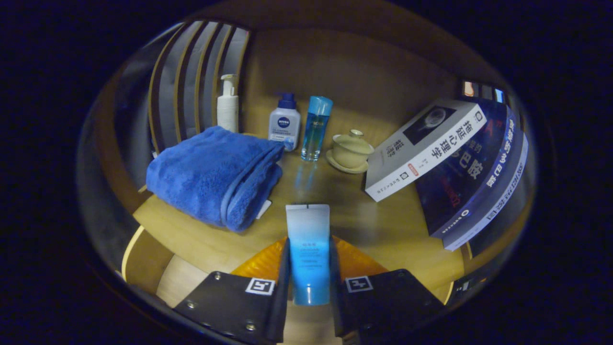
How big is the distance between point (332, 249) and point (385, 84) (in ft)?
1.123

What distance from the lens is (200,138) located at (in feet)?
0.617

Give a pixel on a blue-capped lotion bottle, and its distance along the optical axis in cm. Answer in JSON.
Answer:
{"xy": [284, 121], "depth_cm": 26.7}

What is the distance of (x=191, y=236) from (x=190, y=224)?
0.061ft

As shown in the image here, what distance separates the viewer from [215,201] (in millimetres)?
125

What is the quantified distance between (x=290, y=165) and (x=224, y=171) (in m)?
0.149

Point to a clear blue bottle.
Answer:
(316, 126)

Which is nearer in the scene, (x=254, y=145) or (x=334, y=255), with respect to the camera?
(x=334, y=255)

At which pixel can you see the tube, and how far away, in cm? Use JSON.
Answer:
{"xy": [308, 251], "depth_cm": 11.5}

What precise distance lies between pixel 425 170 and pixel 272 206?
0.209 meters

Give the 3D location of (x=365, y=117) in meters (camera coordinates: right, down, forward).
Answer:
(0.117, -0.152, 0.296)

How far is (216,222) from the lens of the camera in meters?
0.128

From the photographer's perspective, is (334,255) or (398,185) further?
(398,185)

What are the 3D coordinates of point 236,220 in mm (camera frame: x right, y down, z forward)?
(-70, 45, 131)

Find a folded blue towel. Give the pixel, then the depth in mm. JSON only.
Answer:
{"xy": [215, 174], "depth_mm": 135}

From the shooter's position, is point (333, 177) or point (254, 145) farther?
point (333, 177)

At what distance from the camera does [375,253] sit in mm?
154

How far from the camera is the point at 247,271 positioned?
73 millimetres

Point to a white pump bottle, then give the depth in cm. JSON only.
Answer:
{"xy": [227, 102], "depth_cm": 22.9}

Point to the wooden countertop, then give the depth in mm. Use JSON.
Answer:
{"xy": [383, 225], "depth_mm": 193}

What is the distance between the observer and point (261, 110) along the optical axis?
0.323 m

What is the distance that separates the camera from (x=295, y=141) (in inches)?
11.71

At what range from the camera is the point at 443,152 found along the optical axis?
0.144m
